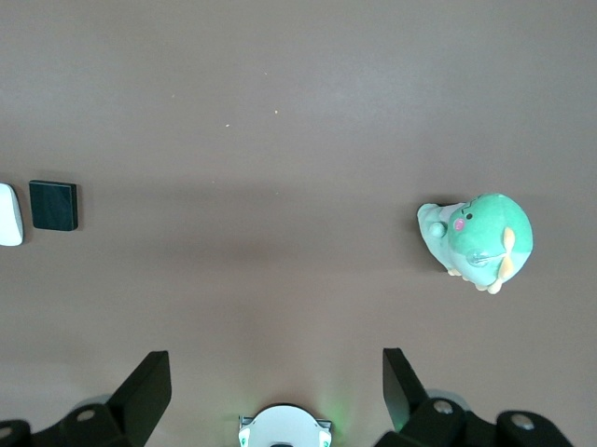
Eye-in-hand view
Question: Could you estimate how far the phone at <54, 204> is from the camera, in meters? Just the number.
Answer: 0.617

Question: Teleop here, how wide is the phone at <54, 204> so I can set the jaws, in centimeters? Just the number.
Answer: 8.0

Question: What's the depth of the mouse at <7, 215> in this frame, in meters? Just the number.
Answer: 0.624

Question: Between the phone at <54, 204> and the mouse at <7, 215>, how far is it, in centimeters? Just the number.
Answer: 8.9

